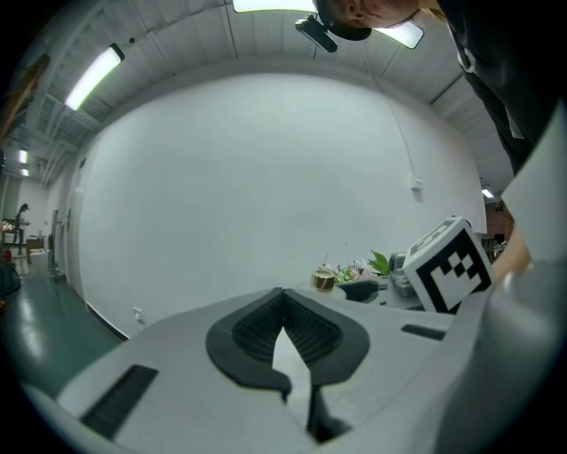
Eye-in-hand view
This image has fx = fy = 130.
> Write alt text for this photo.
Fisheye view from a gripper facing a blank white wall, with a person at the upper right.
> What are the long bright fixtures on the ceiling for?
They are normally used to light up a room.
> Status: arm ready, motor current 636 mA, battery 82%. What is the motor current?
636 mA
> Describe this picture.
A wide fisheye view past a gripper's dark jaws shows a large white wall, a cube with a black-and-white marker pattern, some greenery and a person leaning in at the upper right.
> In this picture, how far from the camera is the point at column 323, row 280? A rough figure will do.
0.16 metres.
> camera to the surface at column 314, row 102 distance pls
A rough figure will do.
0.67 metres.
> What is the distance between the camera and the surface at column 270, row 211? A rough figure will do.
0.61 metres.
